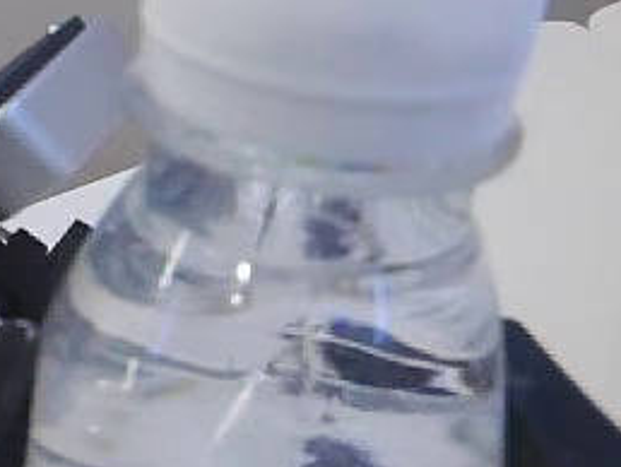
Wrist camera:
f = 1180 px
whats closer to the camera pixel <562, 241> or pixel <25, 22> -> Pixel <562, 241>.
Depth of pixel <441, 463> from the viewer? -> Around 9.6 cm.
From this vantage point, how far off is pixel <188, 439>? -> Around 9.2 cm.
